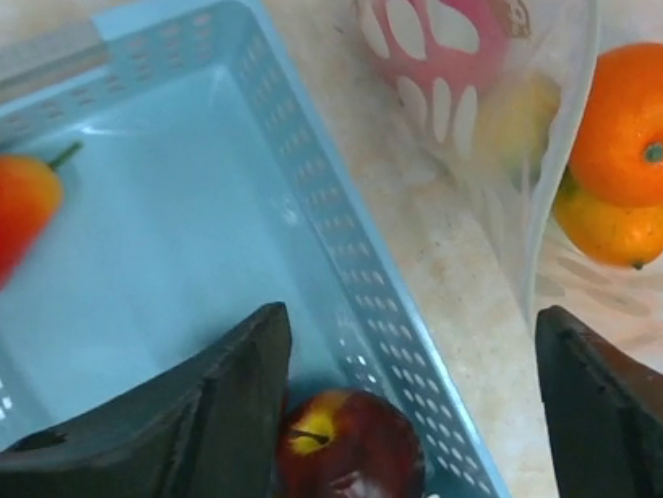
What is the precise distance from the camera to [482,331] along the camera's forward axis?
1.260 feet

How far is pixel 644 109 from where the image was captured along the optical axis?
26.2cm

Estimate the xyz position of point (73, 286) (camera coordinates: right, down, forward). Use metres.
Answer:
(-0.127, 0.019, 0.333)

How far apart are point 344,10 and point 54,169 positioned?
17.9 cm

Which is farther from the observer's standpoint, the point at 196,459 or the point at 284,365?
the point at 284,365

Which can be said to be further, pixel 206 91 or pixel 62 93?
pixel 206 91

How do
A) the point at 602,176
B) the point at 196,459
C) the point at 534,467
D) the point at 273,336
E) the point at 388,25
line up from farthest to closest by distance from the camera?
the point at 534,467 → the point at 388,25 → the point at 602,176 → the point at 273,336 → the point at 196,459

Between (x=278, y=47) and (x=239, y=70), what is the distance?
7.0cm

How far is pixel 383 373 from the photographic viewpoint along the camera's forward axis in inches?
14.32

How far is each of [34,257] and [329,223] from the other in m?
0.145

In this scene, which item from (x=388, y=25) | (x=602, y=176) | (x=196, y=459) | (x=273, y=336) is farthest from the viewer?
(x=388, y=25)

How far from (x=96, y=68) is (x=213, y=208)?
9.4cm

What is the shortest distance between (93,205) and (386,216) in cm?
15.6

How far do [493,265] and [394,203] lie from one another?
75 mm

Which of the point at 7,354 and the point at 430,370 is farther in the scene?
the point at 7,354

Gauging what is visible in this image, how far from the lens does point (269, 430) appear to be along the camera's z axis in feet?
0.446

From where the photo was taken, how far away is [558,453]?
12.2 centimetres

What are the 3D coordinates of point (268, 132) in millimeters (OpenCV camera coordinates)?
(-33, -62, 343)

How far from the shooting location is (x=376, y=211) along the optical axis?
371mm

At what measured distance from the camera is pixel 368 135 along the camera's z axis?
370mm

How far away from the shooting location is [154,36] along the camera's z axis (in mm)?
276

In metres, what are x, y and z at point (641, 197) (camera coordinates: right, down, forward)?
(0.145, -0.024, 0.281)

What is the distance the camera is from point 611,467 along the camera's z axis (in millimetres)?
89
